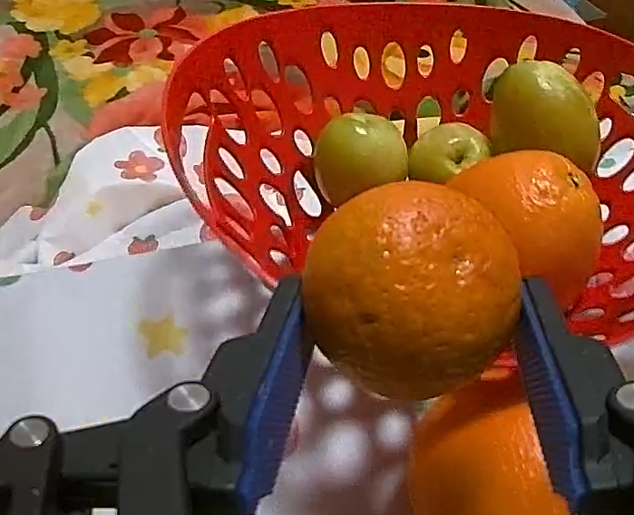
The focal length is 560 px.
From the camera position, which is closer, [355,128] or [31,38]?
[355,128]

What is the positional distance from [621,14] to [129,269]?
1.75 meters

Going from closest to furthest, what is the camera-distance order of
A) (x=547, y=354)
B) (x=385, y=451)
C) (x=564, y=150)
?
(x=547, y=354), (x=385, y=451), (x=564, y=150)

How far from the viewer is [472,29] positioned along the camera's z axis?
29.6 cm

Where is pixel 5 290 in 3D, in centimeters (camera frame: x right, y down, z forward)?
(-16.5, 2.5, 26.3)

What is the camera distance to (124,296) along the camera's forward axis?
269 mm

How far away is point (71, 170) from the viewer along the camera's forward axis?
57.5 cm

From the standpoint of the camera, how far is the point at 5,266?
406mm

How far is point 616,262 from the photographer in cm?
23.3

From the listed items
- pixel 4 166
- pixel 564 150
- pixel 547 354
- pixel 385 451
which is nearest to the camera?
pixel 547 354

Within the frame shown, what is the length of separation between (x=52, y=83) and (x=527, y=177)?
2.829 feet

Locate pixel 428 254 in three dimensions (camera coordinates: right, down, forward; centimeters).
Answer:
(2.0, 0.0, 10.1)

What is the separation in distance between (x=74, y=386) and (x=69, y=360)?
0.046 ft

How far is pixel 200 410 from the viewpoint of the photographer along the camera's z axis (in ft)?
0.27

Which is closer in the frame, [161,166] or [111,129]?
[161,166]

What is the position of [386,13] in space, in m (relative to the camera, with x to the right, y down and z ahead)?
(0.037, -0.138, 0.293)

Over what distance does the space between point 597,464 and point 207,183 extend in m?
0.17

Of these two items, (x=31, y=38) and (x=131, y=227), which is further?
(x=31, y=38)

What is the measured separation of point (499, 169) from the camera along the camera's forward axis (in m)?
0.22

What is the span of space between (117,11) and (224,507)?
1.12 m

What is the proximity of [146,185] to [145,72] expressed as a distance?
1.322 feet

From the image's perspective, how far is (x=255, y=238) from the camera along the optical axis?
23.0cm

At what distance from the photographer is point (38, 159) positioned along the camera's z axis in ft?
2.36
